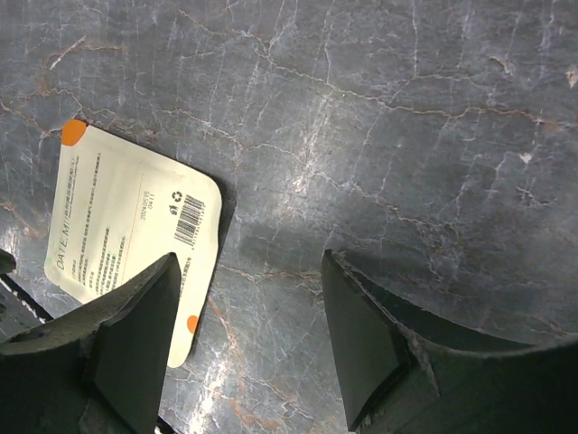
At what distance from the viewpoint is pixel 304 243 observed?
159 mm

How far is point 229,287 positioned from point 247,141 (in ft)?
0.217

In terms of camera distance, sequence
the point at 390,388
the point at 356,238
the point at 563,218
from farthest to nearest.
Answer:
the point at 356,238 > the point at 563,218 > the point at 390,388

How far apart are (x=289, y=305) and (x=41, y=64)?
0.194 m

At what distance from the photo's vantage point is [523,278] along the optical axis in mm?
129

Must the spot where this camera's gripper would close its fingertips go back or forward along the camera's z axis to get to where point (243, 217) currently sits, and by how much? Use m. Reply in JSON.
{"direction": "forward", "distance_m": 0.020}

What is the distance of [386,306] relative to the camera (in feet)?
0.311

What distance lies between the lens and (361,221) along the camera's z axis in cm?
14.8

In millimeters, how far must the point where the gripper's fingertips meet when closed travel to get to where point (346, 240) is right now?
38

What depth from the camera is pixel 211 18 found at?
6.37 inches

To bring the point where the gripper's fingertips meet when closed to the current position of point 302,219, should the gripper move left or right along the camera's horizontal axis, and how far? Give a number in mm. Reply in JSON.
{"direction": "right", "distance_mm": 20}

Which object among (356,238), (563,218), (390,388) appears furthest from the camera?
(356,238)

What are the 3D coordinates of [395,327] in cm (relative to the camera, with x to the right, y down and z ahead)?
(2.1, 2.2, 8.1)

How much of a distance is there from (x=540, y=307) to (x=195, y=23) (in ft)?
0.549

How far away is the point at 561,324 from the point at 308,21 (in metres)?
0.132

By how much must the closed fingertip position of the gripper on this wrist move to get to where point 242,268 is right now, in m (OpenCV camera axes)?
(-0.006, 0.006, 0.024)

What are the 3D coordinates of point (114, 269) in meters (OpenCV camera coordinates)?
(-0.094, 0.028, 0.202)

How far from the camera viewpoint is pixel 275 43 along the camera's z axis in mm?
152

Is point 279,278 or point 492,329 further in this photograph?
point 279,278

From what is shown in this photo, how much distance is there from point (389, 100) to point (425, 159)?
0.024m

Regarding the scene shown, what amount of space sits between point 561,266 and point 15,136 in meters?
0.282

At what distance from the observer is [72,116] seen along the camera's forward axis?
206mm

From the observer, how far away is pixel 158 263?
0.420 feet

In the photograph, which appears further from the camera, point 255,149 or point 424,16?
point 255,149

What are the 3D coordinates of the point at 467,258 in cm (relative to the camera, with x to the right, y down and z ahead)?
(5.9, 1.4, 13.5)

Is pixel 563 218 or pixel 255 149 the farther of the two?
pixel 255 149

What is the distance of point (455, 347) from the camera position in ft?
0.217
